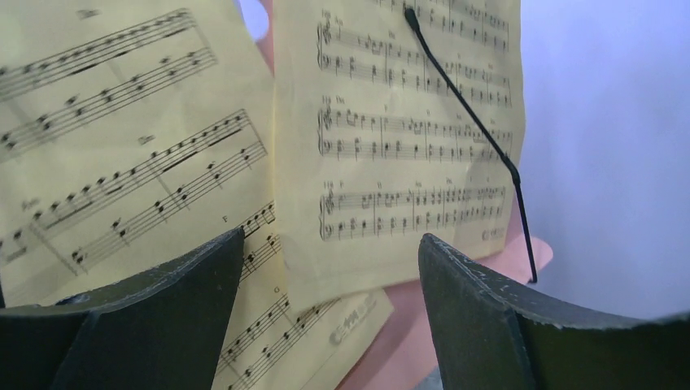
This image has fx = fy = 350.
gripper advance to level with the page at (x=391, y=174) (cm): 5.3
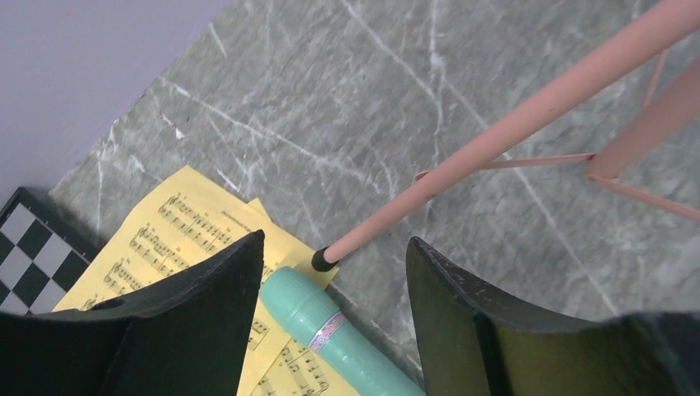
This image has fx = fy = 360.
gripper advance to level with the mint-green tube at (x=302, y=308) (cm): 2.8
